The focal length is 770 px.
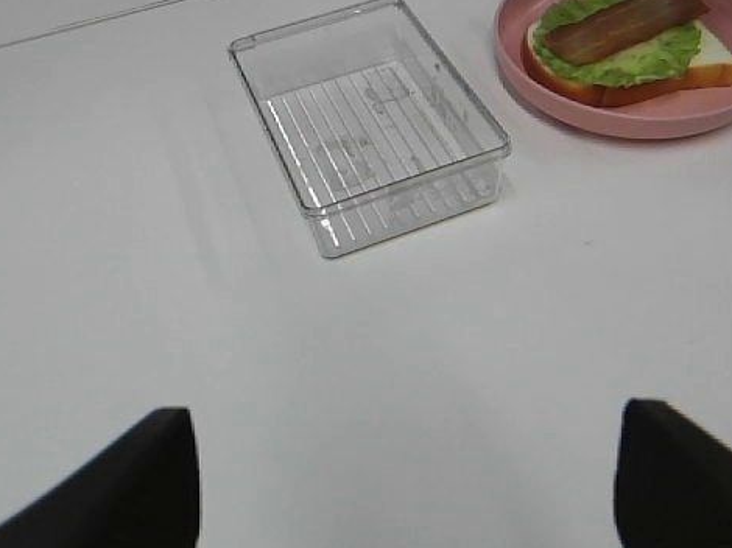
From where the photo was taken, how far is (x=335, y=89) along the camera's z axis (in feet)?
1.906

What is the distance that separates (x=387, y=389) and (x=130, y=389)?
140 mm

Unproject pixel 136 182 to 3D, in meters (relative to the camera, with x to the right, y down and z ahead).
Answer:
(-0.157, -0.063, 0.535)

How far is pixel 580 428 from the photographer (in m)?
0.387

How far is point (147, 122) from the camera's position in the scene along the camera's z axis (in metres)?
0.576

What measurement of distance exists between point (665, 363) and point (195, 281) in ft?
0.904

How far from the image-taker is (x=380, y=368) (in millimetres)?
422

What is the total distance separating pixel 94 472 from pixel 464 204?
1.324ft

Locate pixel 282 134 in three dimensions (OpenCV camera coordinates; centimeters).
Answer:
(-6.0, -10.0, 55.5)

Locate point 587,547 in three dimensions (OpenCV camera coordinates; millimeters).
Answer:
(101, 124, 350)

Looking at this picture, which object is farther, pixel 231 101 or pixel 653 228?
pixel 231 101

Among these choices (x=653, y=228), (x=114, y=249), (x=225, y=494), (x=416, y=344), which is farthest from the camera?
(x=114, y=249)

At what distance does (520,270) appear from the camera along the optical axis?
17.90 inches

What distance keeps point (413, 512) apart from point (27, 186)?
0.354 meters

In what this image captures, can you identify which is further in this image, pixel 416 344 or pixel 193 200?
pixel 193 200

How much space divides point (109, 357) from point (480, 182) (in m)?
0.240

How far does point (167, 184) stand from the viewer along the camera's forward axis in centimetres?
53.1

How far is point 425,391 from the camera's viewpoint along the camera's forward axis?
16.10 inches

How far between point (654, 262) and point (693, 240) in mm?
30

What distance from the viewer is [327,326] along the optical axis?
442 mm

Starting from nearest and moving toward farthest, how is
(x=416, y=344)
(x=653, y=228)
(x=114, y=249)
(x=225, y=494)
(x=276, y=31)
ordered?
(x=225, y=494) < (x=416, y=344) < (x=653, y=228) < (x=114, y=249) < (x=276, y=31)

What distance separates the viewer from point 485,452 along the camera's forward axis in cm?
38.4

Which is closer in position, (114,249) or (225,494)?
(225,494)
